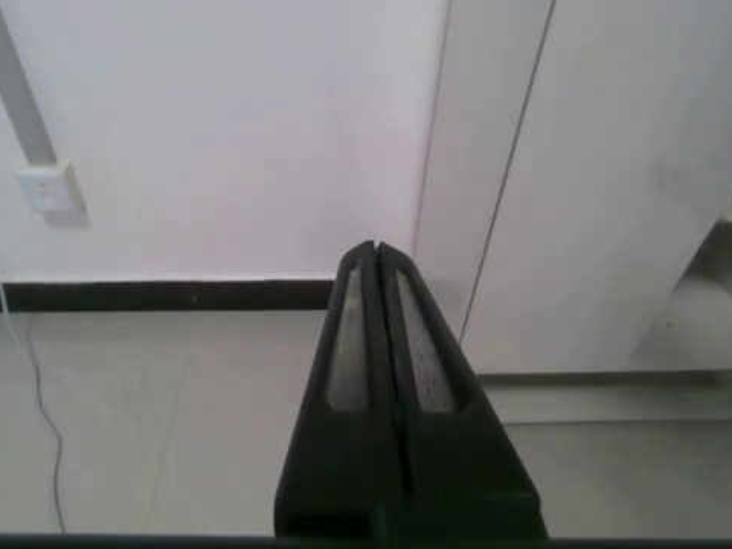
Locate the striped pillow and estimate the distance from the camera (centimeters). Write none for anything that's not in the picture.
none
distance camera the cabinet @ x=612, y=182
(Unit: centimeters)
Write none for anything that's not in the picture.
53.3 cm.
